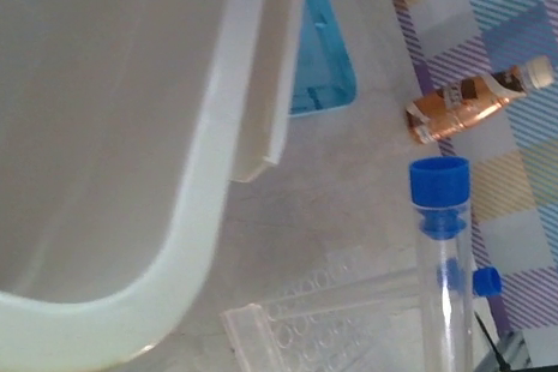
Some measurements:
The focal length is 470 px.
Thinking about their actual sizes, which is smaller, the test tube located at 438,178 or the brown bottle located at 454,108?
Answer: the test tube
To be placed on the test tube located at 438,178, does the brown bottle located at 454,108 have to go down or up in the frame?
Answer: down
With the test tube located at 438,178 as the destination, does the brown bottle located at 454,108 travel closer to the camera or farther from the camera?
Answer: closer
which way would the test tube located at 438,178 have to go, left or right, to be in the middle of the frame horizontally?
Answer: left
